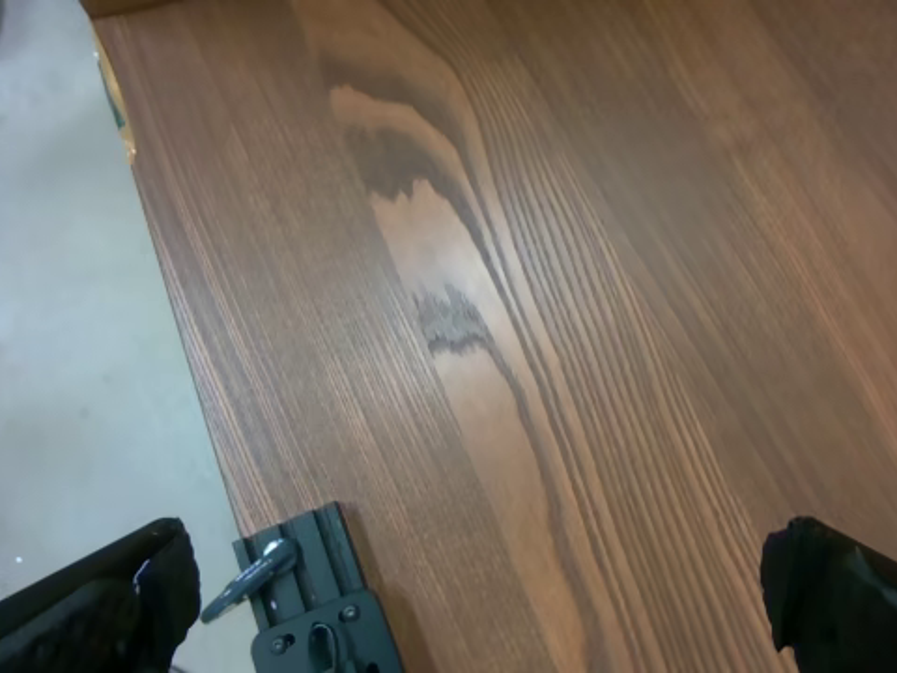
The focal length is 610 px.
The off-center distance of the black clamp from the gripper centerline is 97 mm left.
